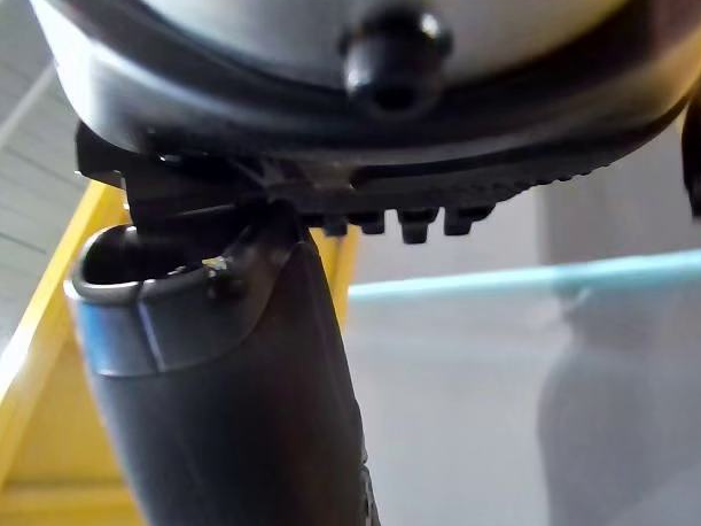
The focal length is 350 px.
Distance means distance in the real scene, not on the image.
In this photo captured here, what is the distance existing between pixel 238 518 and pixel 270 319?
4.2cm

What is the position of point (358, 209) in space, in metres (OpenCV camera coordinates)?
(0.002, -0.012, 0.079)

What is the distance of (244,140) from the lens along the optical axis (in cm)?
5.6

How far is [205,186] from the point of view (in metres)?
0.066

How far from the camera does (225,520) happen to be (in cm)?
7.1

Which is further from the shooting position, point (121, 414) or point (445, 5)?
point (121, 414)

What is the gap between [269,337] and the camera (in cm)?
6.7

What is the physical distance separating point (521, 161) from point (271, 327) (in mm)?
54

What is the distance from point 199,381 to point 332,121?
0.052m

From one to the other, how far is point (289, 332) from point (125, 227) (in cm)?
4.0

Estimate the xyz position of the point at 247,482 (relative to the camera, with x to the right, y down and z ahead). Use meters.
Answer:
(-0.020, 0.044, 0.069)

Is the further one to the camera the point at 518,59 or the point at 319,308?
the point at 319,308

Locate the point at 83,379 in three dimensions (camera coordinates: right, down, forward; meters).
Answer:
(-0.104, 0.045, 0.135)

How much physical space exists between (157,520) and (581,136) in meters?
0.109

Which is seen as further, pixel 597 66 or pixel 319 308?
pixel 319 308

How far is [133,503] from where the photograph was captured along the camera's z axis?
138 mm

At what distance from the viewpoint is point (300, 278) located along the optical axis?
0.234ft

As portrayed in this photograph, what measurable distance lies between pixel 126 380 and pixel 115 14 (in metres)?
0.060

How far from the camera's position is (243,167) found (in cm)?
6.4

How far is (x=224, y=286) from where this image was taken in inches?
2.39

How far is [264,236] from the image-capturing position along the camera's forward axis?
6.7 cm
